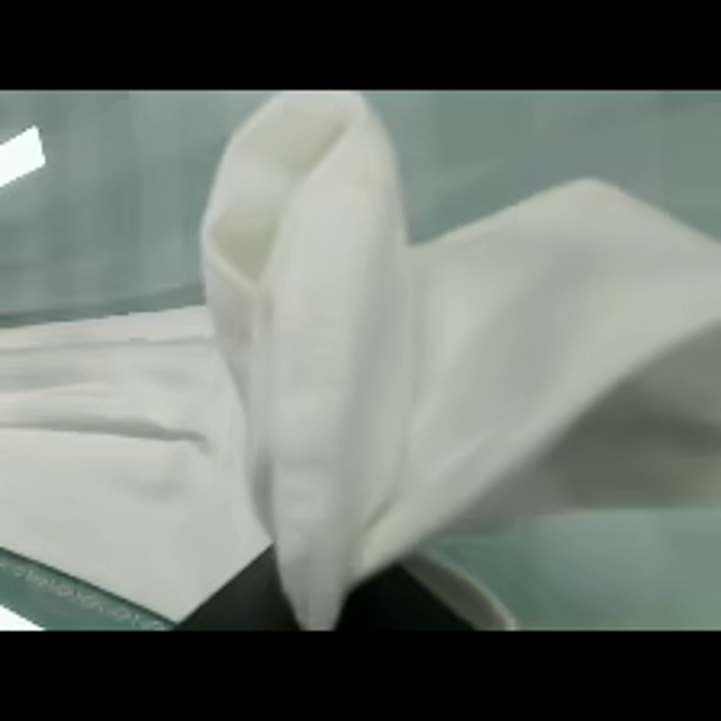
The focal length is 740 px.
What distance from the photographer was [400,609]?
0.457 feet

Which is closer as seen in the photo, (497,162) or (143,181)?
(497,162)

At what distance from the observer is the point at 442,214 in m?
0.26

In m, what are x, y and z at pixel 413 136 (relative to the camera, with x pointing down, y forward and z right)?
(-0.093, 0.261, 0.036)

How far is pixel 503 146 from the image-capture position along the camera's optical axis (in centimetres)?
23.6

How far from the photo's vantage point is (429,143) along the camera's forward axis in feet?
0.84

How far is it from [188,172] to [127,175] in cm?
5.8

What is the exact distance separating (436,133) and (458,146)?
0.01m

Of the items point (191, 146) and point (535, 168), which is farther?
point (191, 146)

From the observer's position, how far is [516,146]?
0.23m

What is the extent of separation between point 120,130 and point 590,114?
0.27 metres

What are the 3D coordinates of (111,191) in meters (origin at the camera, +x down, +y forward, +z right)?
(-0.116, 0.411, -0.112)

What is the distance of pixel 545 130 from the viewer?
225 mm

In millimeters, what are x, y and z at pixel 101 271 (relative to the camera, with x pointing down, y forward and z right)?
(-74, 424, -121)

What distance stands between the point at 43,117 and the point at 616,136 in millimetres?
373

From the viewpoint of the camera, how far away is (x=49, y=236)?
46.5 centimetres

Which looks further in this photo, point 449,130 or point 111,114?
point 111,114

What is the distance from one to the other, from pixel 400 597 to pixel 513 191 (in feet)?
0.48

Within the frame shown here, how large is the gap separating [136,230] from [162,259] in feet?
0.10

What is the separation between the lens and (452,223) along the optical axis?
252mm

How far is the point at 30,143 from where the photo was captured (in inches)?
18.81
